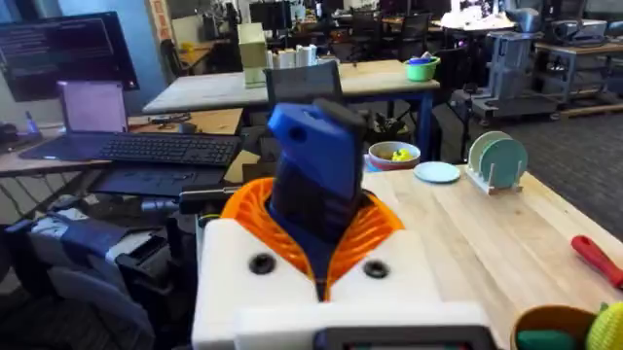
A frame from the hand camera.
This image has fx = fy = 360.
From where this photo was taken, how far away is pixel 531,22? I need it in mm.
3796 mm

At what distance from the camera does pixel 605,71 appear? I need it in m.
3.958 m

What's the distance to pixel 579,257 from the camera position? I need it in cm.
62.9 cm

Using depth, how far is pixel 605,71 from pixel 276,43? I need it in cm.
381.1 cm

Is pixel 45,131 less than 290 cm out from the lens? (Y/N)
Y

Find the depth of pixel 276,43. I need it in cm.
455.1 cm

